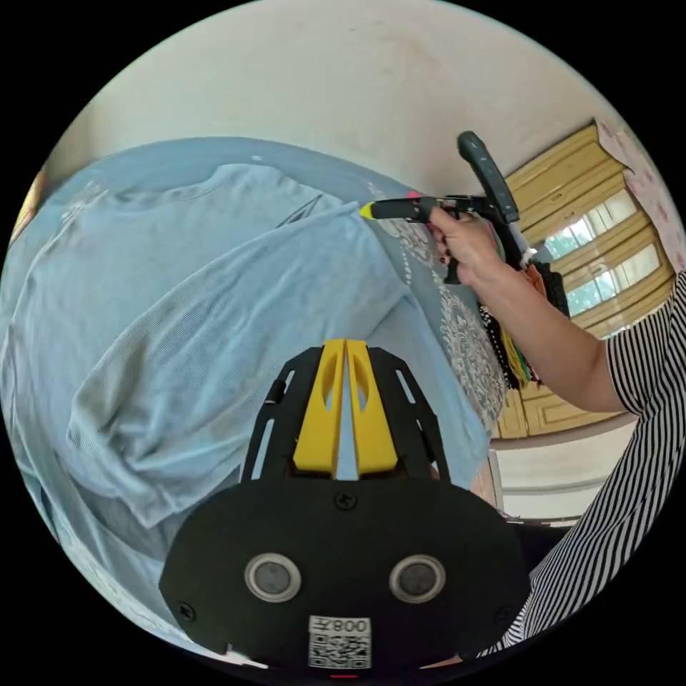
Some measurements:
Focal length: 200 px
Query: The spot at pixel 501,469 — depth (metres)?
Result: About 1.690 metres.
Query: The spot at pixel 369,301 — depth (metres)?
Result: About 0.361 metres.
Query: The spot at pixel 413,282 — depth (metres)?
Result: About 0.504 metres.
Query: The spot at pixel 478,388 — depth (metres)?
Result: About 0.538 metres.
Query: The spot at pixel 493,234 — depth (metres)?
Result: About 0.827 metres.
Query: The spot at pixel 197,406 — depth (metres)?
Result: About 0.171 metres.
